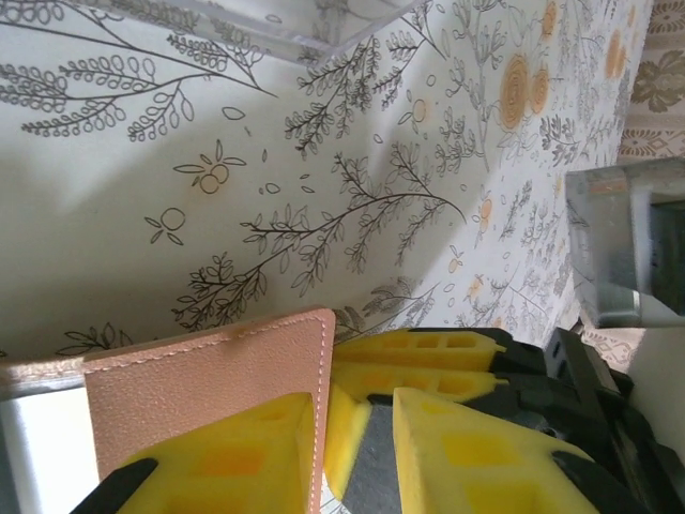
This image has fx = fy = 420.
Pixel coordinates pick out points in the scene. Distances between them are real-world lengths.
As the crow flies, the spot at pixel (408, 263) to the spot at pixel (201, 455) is 5.3 in.
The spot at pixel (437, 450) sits 2.5 in from the camera.
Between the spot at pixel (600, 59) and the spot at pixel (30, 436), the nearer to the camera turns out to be the spot at pixel (30, 436).
